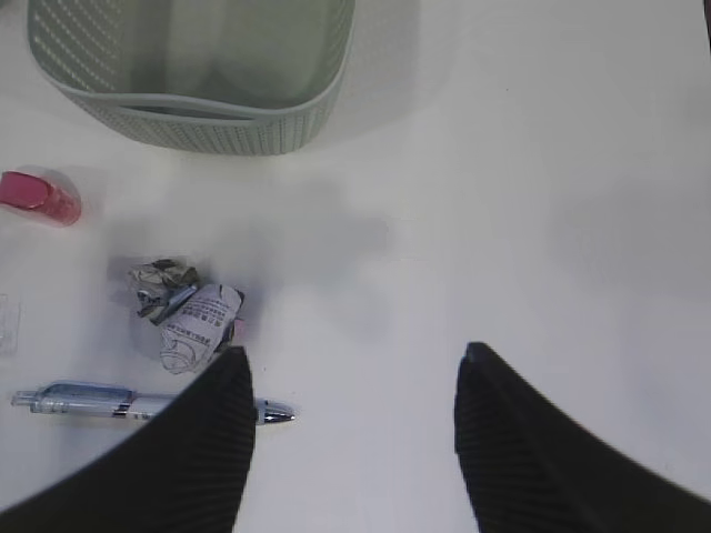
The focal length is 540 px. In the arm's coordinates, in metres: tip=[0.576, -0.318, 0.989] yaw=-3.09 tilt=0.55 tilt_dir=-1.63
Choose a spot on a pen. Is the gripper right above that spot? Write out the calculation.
Pen: pixel (133, 402)
Where the gripper would land: (321, 330)
Gap right in the picture ~ -0.102 m
Gap up in the picture ~ -0.037 m
Picture right, in the arm's axes = (cos(yaw), sin(yaw)) = (cos(-3.09), sin(-3.09)) = (-0.999, -0.052)
Picture up, in the arm's axes = (-sin(yaw), cos(yaw)) = (0.052, -0.999)
Move = gap right * picture right + gap up * picture up = -0.102 * (-0.999, -0.052) + (-0.037) * (0.052, -0.999) = (0.100, 0.042) m
New position = tip + move = (0.576, -0.318) + (0.100, 0.042) = (0.676, -0.276) m
Length of the move = sqrt(0.100**2 + 0.042**2) = 0.108 m
Lined up (within 0.02 m)? 0.108 >= 0.02, so no
